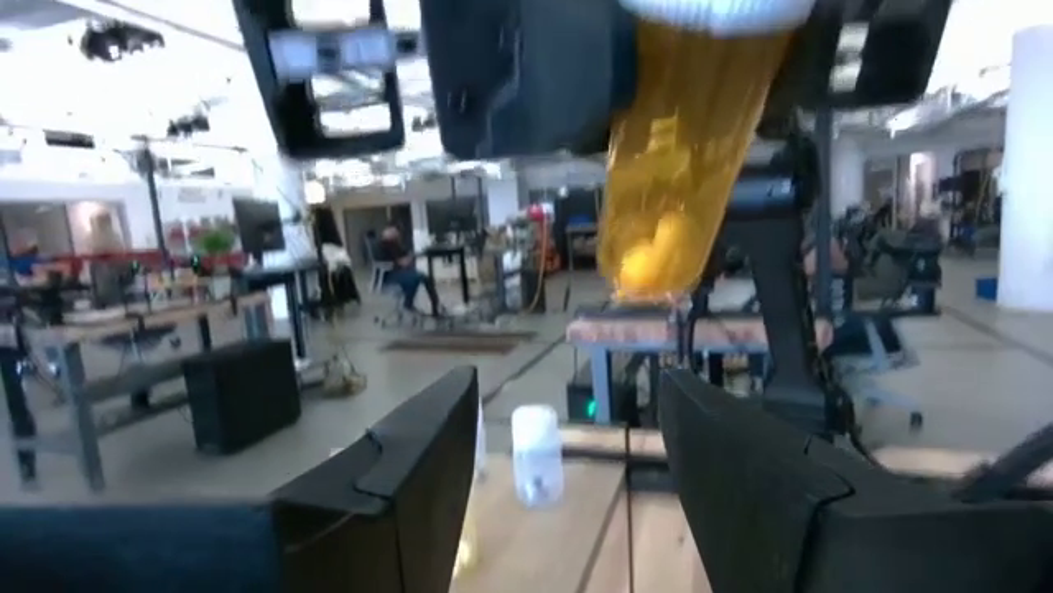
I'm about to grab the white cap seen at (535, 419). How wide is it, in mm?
About 34 mm.

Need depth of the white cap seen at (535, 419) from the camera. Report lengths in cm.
About 38.6 cm.

